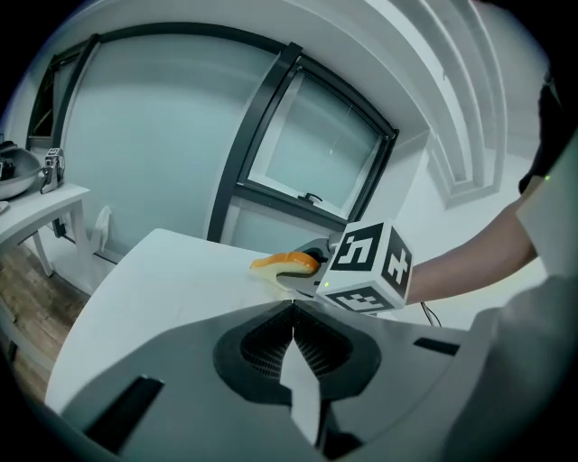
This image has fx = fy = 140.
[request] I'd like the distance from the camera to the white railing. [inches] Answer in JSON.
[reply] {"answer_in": null}
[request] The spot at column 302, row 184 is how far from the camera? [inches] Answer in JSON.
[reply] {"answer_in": 32.6}
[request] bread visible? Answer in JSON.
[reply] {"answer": true}
